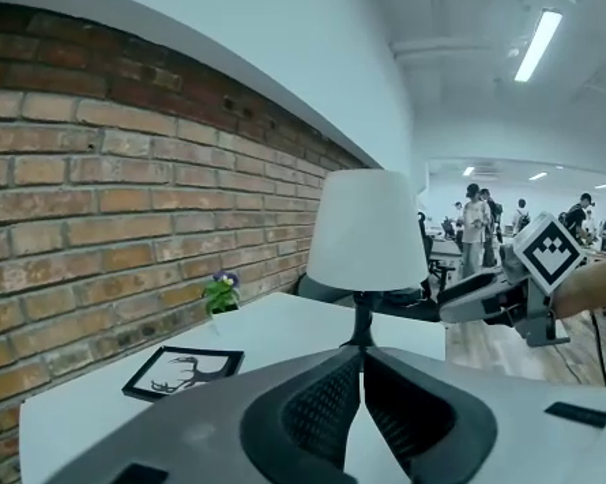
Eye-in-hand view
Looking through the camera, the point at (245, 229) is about 671 millimetres away.
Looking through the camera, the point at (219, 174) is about 579 millimetres away.
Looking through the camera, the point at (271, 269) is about 776 millimetres away.
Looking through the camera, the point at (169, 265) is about 487 millimetres away.
